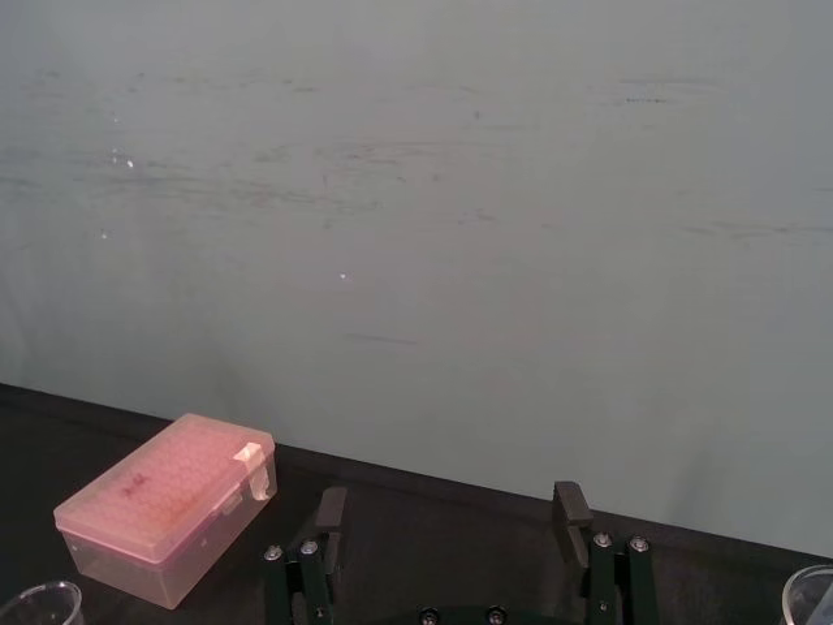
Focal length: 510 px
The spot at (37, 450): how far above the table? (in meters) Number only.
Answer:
0.000
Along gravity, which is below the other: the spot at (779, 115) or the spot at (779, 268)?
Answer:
spot at (779, 268)
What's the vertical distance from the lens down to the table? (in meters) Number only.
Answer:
0.282
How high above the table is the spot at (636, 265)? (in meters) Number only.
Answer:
0.120
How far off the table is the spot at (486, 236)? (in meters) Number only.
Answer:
0.140
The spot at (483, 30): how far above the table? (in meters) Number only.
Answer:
0.358
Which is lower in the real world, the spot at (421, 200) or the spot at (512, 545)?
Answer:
spot at (512, 545)
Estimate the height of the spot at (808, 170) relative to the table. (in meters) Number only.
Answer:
0.229
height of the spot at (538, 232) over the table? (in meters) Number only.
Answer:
0.149
